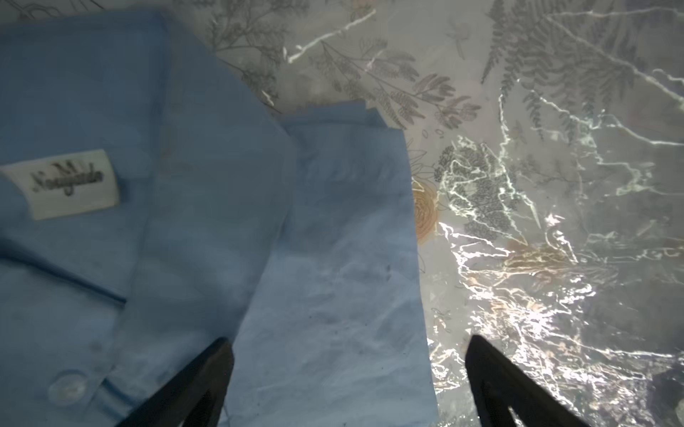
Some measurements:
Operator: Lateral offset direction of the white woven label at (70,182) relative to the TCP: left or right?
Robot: left
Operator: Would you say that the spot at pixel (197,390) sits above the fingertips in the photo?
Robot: no
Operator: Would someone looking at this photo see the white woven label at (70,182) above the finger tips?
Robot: yes
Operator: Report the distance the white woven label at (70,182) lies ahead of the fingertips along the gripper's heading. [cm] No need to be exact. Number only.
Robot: 3
